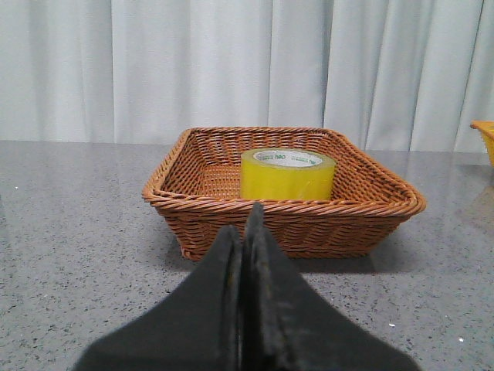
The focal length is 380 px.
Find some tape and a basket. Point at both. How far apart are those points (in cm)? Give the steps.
Tape: pixel (279, 174), depth ≈ 40.1 cm
Basket: pixel (193, 188), depth ≈ 47.2 cm
Offset across the image ≈ 10.3 cm
Depth offset = 47.2 - 40.1 = 7.1 cm
Total distance = √(offset across the image² + depth offset²) = √(10.3² + 7.1²) = 12.5 cm
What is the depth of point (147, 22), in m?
0.721
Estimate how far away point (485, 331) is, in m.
0.263
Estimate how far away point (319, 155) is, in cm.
47.4
